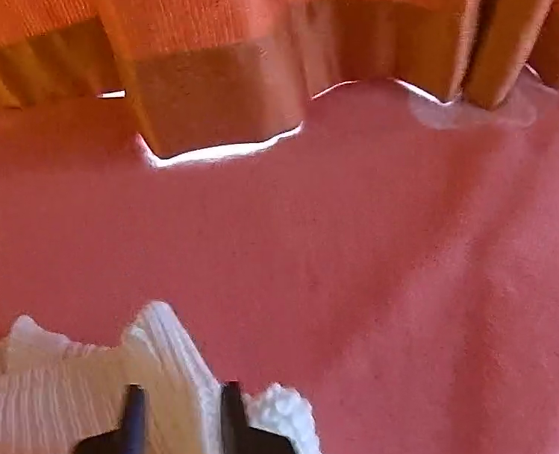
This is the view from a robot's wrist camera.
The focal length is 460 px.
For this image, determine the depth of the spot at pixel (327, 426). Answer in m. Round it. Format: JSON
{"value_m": 0.17}

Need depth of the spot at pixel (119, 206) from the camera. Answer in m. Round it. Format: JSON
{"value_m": 0.26}

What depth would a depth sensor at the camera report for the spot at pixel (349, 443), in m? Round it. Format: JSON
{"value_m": 0.17}

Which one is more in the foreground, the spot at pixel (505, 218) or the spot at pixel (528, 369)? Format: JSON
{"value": "spot at pixel (528, 369)"}

